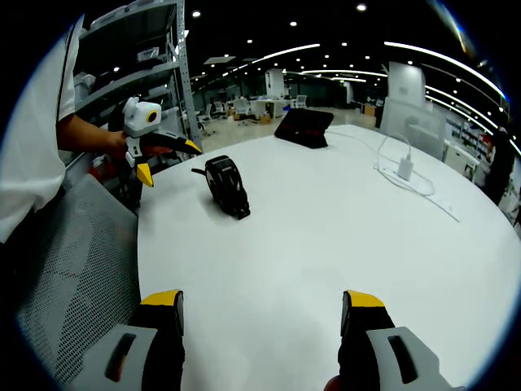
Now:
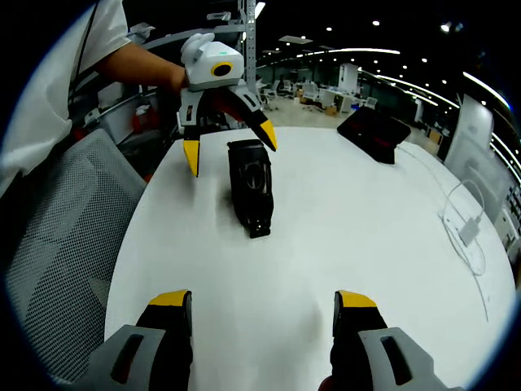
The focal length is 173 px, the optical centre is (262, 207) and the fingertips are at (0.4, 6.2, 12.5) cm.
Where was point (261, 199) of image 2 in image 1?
[237, 194]
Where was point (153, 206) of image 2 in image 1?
[154, 225]
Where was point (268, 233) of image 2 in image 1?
[249, 213]
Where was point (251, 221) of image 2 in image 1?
[236, 209]
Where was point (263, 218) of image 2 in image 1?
[243, 205]
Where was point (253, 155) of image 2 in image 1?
[225, 164]
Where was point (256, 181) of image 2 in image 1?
[233, 179]
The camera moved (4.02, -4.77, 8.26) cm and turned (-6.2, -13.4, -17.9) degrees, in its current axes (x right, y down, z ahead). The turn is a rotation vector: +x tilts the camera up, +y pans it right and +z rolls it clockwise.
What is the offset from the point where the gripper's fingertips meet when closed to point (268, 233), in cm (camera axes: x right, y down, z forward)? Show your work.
Match in image 1: (249, 213)
Lens distortion: small
Corrected for the turn = (249, 213) rotated by (6.2, 13.4, 17.9) degrees = (291, 196)
Disparity in y = 196 - 233 = -37 px
Pixels from centre = 196 - 207 = -11 px
Depth = (focal length * move down - pixels from centre * move ahead) / disparity = (173 * (-4.77) - (-11) * 8.26) / (-37) = (-825.21 - (-90.86)) / (-37) = -734.35 / (-37) = 19.8 cm
Right of the camera = (x - centre x) * depth / focal length = (268 - 262) * 19.8 / 173 = 0.7 cm
Down from the camera = (y - centre y) * depth / focal length = (233 - 207) * 19.8 / 173 = 3.0 cm
Offset = (right, down, depth) - fingertips = (0.7, 3.0, 19.8) - (0.4, 6.2, 12.5) = (0.3, -3.2, 7.3) cm
Between the fingers? no
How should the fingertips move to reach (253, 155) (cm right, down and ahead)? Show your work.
Match in image 1: (225, 164)
Lens distortion: small
Corrected for the turn = (225, 164) rotated by (6.2, 13.4, 17.9) degrees = (283, 141)
Disparity in x = 283 - 253 = 30 px
Pixels from centre = 283 - 262 = 21 px
Depth = (focal length * move right - pixels from centre * move ahead) / disparity = (173 * 4.02 - 21 * 8.26) / 30 = (695.46 - 173.46) / 30 = 522 / 30 = 17.4 cm
Right of the camera ~ -0.9 cm
Down from the camera ~ -5.4 cm
Offset = (right, down, depth) - fingertips = (-0.9, -5.4, 17.4) - (0.4, 6.2, 12.5) = (-1.3, -11.6, 4.9) cm
Between the fingers? no
